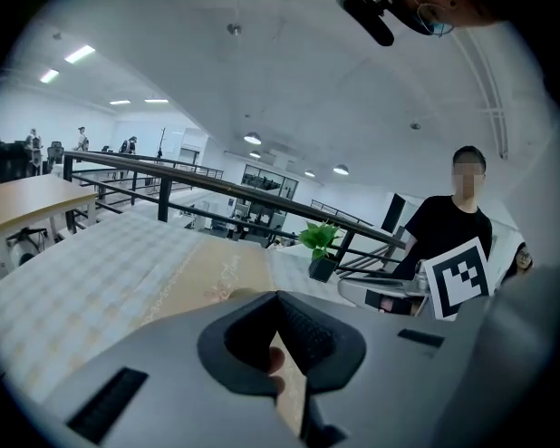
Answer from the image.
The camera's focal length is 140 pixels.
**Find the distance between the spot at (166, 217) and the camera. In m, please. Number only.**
0.747

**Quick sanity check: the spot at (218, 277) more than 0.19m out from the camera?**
Yep

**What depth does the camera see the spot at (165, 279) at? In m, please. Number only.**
0.309

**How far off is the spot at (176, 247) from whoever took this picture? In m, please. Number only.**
0.458

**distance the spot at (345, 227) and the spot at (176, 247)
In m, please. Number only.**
1.043

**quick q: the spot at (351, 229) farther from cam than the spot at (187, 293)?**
Yep

